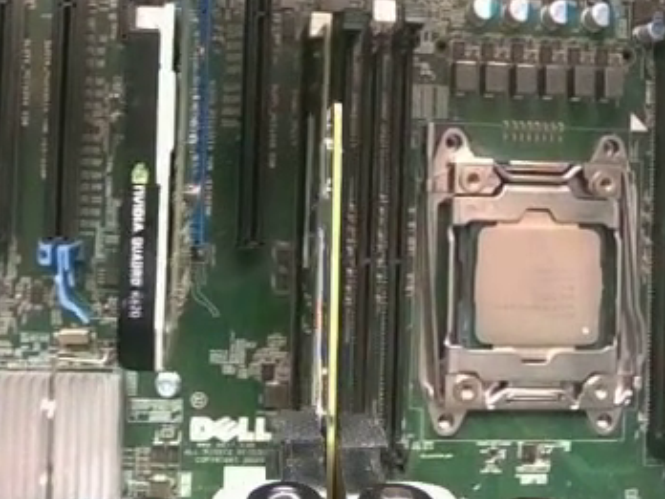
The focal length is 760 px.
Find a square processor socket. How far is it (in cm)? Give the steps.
Pixel: (537, 283)
Opposite edges: (538, 213), (538, 347)
Apparent size = 347 - 213 = 134 px
Physical size ≈ 4.4 cm
Depth = focal length * physical size / apparent size = 760 * 4.4 / 134 = 25.0 cm
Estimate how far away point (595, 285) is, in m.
0.25
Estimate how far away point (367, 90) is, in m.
0.25
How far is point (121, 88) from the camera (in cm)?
24.8
